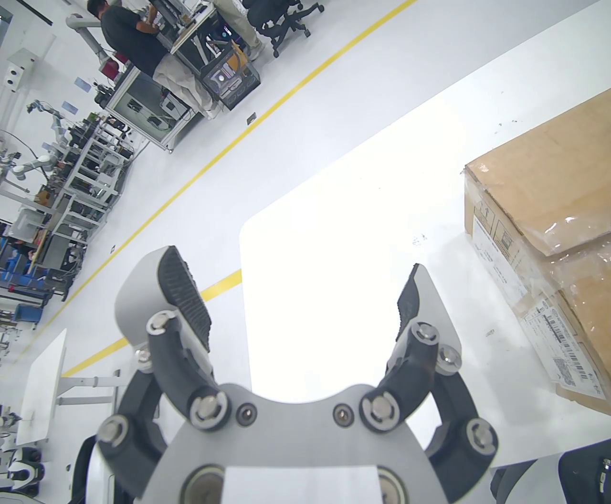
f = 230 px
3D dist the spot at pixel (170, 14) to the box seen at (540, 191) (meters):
3.23
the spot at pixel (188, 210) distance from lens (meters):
2.19
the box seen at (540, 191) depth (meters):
0.18
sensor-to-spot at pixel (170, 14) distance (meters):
1.98
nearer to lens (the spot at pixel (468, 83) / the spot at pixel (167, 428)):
spot at pixel (468, 83)
